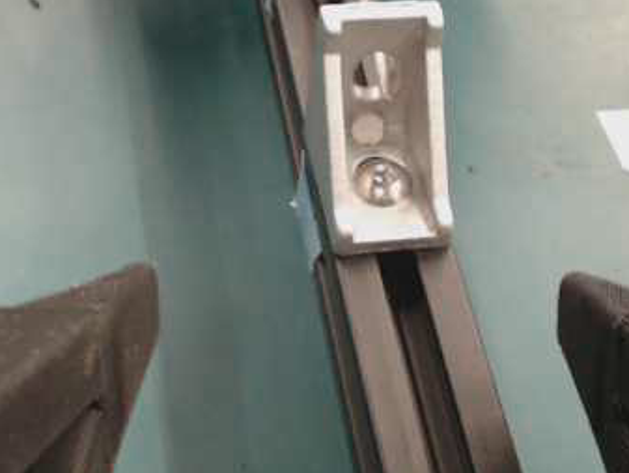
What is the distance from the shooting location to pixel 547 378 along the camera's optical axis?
0.218 meters

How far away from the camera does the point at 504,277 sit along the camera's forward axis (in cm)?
23.2

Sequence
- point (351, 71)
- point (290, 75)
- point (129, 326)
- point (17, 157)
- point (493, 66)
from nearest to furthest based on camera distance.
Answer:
point (129, 326), point (351, 71), point (290, 75), point (17, 157), point (493, 66)

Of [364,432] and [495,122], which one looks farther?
[495,122]

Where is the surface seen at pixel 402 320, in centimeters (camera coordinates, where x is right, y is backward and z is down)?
(1.3, -18.2, 1.3)

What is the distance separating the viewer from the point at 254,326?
219 millimetres

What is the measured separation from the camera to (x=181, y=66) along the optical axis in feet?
0.857

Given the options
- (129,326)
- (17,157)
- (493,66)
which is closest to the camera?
(129,326)

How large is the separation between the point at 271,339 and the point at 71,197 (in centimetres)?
5.1

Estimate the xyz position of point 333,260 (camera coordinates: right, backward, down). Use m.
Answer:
(0.003, -0.186, 0.004)

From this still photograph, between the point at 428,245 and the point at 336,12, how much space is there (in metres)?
0.039

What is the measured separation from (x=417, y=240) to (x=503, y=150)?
77 millimetres

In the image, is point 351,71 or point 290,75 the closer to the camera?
point 351,71

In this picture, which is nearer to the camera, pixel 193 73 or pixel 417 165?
pixel 417 165

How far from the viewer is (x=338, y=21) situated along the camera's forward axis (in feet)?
0.580

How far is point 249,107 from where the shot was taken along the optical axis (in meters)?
0.255

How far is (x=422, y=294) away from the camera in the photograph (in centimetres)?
18.3

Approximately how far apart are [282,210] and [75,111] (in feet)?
0.164

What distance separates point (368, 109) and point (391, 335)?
3.9cm

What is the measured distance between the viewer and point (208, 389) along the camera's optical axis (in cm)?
21.0

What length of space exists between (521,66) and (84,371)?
16.2 cm

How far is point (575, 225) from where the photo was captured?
242mm

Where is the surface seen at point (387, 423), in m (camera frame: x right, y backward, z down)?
(0.010, -0.167, 0.026)
